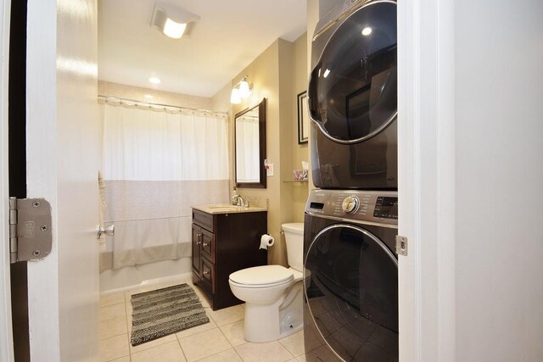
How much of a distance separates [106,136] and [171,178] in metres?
0.77

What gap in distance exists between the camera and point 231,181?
3.23 metres

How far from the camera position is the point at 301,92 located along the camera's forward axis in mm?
2195

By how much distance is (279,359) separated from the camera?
1.63 metres

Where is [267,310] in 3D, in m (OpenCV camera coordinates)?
(-0.03, 0.93, 1.81)

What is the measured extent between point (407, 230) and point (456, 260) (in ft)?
0.52

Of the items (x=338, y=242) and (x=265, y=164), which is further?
(x=265, y=164)

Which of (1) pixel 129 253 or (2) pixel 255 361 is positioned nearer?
(2) pixel 255 361

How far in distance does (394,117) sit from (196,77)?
9.11ft

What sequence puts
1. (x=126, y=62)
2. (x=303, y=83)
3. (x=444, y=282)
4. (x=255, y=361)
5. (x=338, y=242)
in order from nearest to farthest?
(x=444, y=282) → (x=338, y=242) → (x=255, y=361) → (x=303, y=83) → (x=126, y=62)

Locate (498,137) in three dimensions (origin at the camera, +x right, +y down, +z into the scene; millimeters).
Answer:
(715, -136, 791)

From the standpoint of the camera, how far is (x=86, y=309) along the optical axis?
2.52 ft

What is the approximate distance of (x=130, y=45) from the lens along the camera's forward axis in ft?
7.71

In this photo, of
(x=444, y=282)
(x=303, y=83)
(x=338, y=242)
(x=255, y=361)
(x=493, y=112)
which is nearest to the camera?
(x=444, y=282)

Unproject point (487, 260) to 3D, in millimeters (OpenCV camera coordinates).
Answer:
(657, 243, 764)

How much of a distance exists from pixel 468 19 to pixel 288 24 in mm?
1661

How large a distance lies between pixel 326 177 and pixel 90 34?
3.55ft

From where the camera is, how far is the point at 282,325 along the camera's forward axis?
1888 millimetres

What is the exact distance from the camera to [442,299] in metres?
0.63

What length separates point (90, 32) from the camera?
0.89 meters

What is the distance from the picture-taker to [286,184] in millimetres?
2307

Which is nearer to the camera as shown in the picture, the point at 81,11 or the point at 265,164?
the point at 81,11

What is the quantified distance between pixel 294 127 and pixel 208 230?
4.14ft
